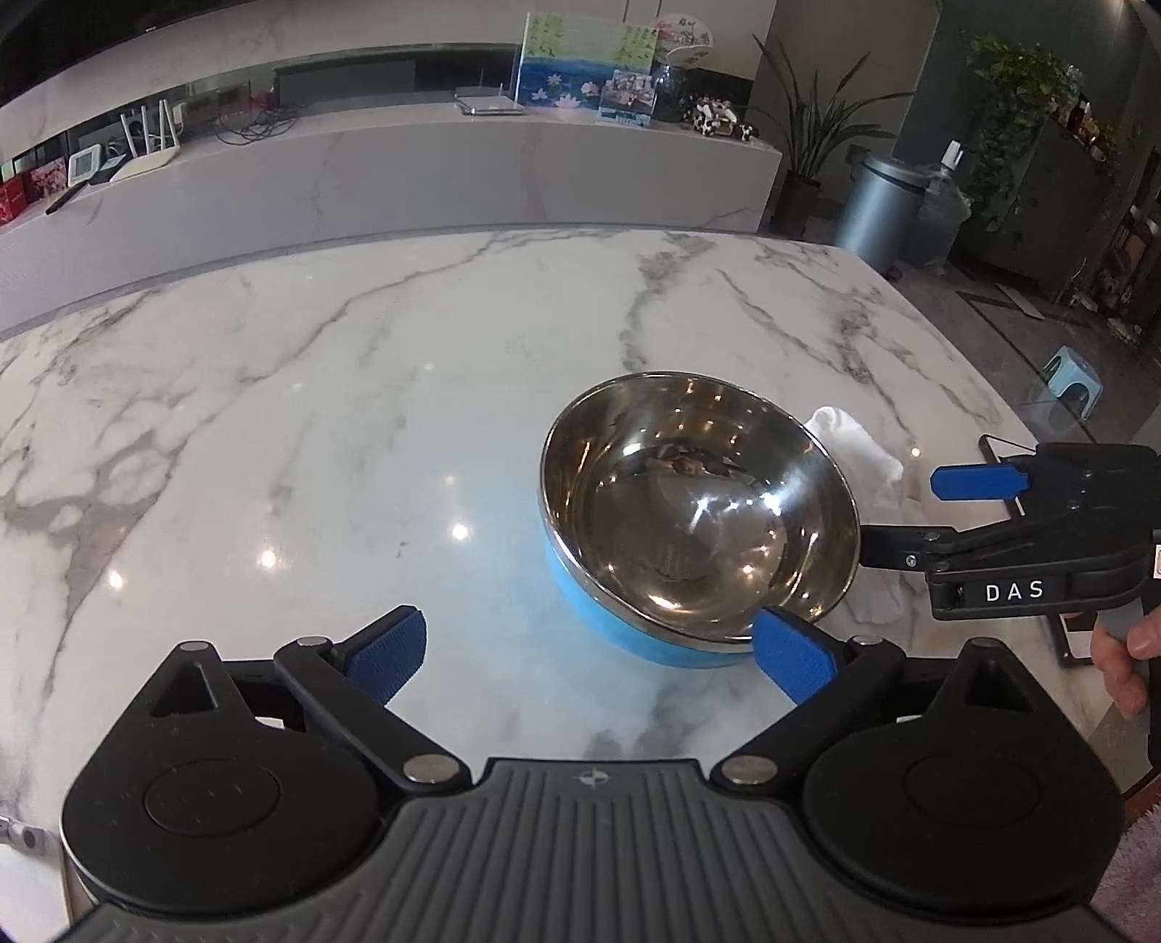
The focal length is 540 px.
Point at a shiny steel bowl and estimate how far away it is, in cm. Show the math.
Pixel: (691, 505)
Edge pixels: (563, 411), (827, 611)
Span in pixels = √((827 - 563)² + (611 - 411)²) = 331 px
Actual span ≈ 13.0 cm
Depth = focal length × actual span / span in pixels = 540 × 13.0 / 331 = 21.2 cm
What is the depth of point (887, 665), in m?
0.082
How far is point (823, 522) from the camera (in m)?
0.212
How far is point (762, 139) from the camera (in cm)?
149.5
